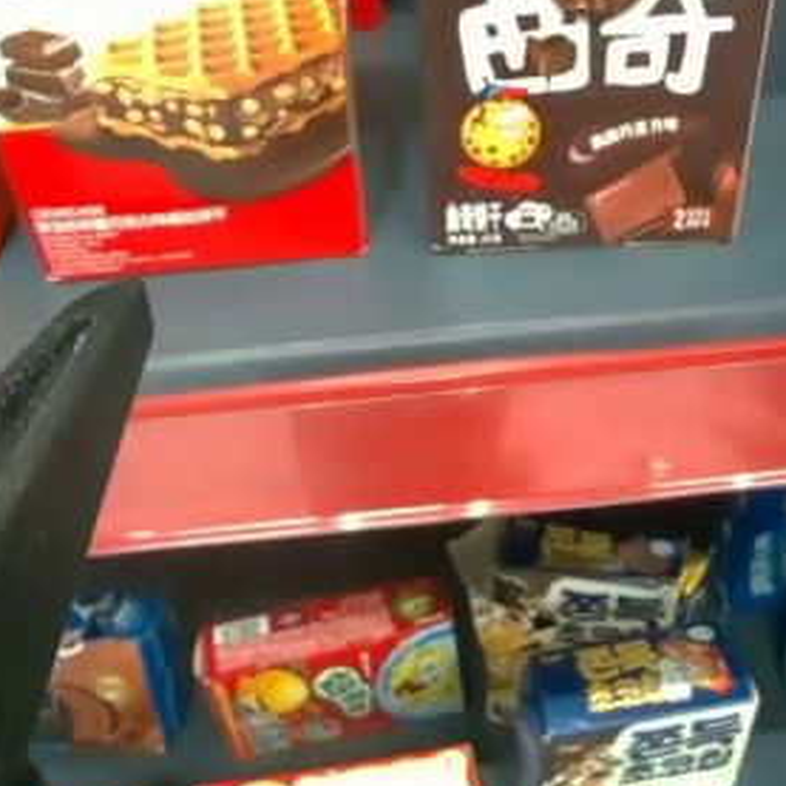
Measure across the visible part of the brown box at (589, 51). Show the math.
Actual size ≈ 8.6 cm
Edge pixels: (421, 51), (764, 51)
Size in the image = 764 - 421 = 343 px
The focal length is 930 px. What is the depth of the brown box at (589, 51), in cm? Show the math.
Distance from the camera = focal length × actual size / size in the image = 930 × 8.6 / 343 = 23.3 cm
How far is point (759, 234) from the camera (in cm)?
26.6
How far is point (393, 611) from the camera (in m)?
0.547
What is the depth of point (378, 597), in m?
0.553
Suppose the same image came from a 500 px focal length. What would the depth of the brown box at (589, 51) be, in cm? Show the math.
Distance from the camera = focal length × actual size / size in the image = 500 × 8.6 / 343 = 12.5 cm
